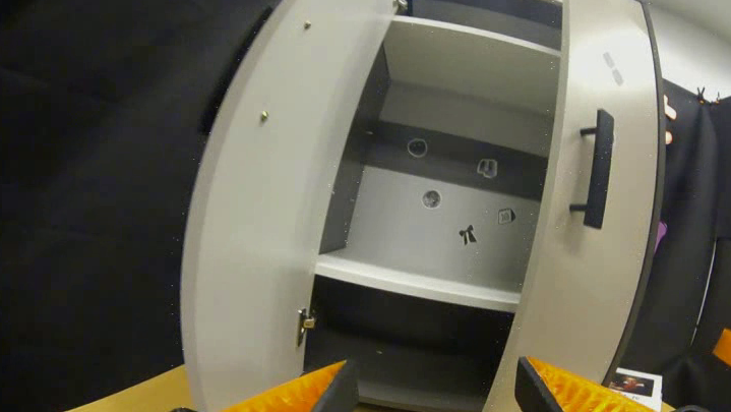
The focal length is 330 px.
How far does the surface at <387, 77> lie from the point of view of this shot? 25.5 in
Give an estimate of the distance between the surface at <559, 17> and the surface at <515, 236>. 21.2 in
The surface at <414, 210> or the surface at <361, 17>: which one is nearer the camera? the surface at <361, 17>
Quick sanity check: the cabinet shelves at pixel <418, 283> more than 10 in out from the camera? yes
Which is the more distant of the surface at <559, 17> and the surface at <389, 73>? the surface at <389, 73>
